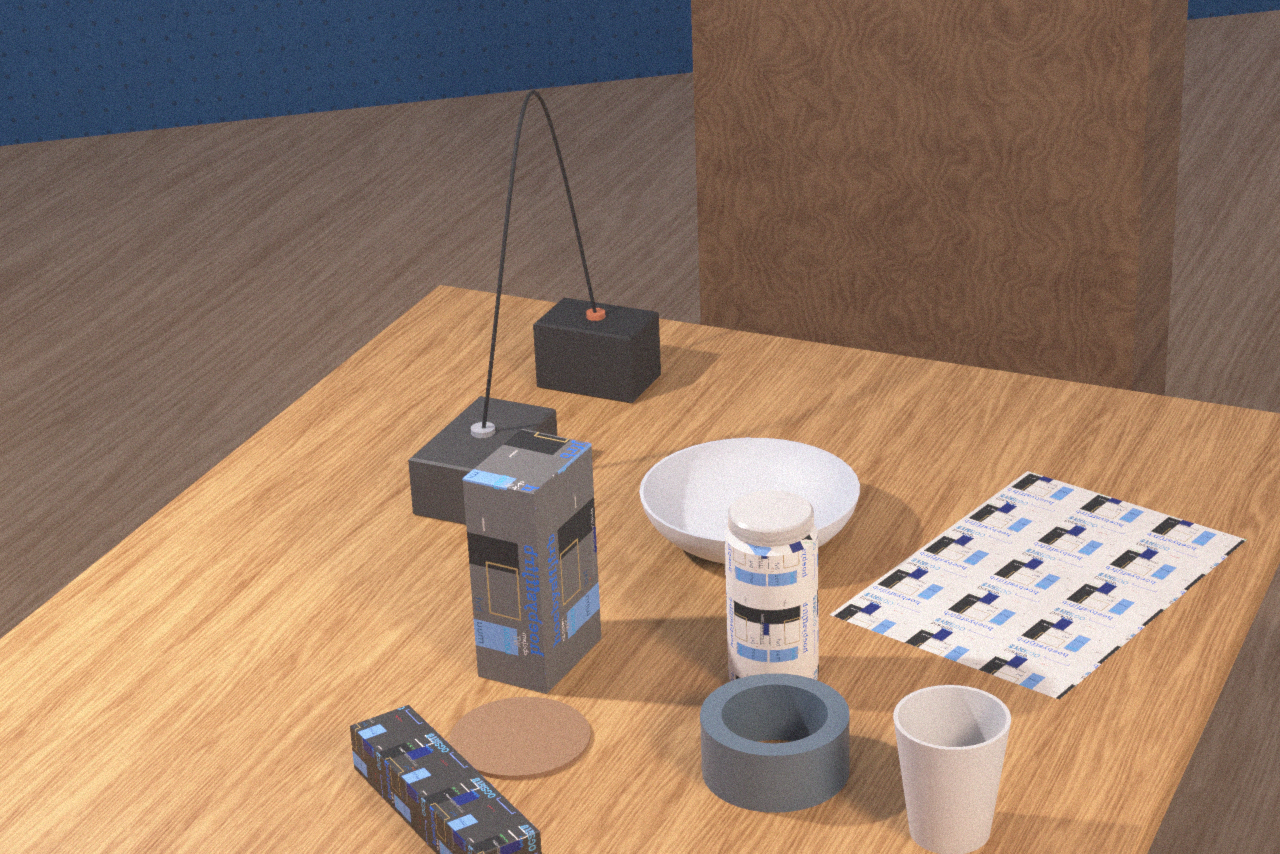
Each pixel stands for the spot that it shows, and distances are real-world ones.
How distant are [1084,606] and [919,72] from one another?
1.205 metres

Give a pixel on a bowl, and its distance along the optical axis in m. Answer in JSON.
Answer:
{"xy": [737, 469], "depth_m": 2.231}

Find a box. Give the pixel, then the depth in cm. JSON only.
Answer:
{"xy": [533, 559], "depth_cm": 191.8}

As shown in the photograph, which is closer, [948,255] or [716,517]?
[716,517]

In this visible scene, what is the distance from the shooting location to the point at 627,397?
2405 mm

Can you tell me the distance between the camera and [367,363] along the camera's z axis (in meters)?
2.508

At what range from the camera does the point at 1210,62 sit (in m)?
5.050

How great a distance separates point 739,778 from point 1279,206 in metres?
2.832

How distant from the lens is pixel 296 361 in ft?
13.079

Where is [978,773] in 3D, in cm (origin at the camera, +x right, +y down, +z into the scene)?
(22.6, 23.2, 173.4)

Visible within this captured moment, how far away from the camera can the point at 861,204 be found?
10.588 feet

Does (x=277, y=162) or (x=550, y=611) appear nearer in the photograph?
(x=550, y=611)

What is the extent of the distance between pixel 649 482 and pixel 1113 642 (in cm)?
41.5

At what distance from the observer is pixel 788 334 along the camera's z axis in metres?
3.353

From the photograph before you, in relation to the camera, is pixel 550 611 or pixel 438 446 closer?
pixel 550 611

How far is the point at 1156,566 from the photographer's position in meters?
2.106

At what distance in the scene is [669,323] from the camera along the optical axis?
8.412 ft

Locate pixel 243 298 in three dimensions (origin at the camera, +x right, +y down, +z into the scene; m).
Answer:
(-0.643, -0.208, 4.209)

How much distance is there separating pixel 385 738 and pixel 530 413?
0.485 metres
